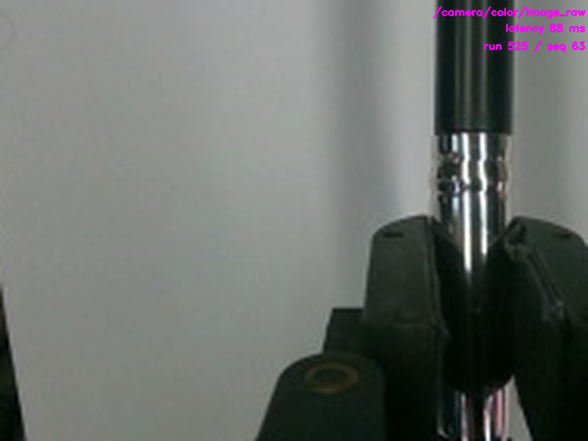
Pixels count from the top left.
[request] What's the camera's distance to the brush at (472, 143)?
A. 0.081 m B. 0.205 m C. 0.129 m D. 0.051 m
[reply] A
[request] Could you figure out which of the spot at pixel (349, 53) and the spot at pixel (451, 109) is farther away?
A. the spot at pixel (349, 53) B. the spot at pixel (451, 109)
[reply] A
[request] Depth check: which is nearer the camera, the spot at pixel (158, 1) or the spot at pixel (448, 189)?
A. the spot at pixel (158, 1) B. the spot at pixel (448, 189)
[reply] B
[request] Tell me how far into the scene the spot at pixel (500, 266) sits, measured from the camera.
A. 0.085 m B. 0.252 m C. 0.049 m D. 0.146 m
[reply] A
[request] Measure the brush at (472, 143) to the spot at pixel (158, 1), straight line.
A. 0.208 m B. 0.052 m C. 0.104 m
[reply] C
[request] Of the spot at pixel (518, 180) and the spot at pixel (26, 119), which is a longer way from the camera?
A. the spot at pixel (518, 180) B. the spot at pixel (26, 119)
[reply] B
